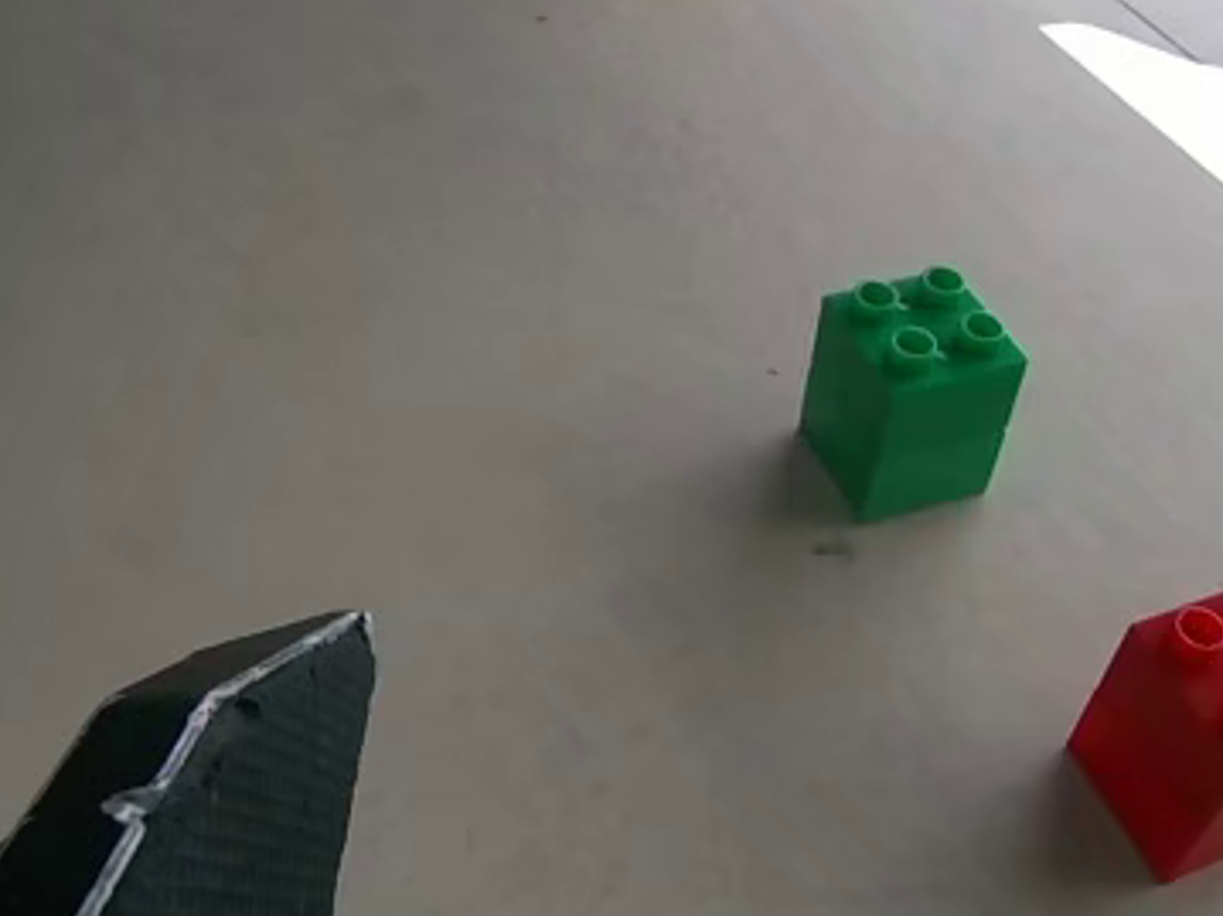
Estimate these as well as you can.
Input: Pick the red cube at 1183,740 as your reference: is the green cube at 918,372 to the left or to the right in the frame?
Output: Left
Input: Does the green cube at 918,372 measure narrower than 8 centimeters?
Output: Yes
Input: To reach the green cube at 918,372, which vertical direction in the picture must the red cube at 1183,740 travel?
Output: Up
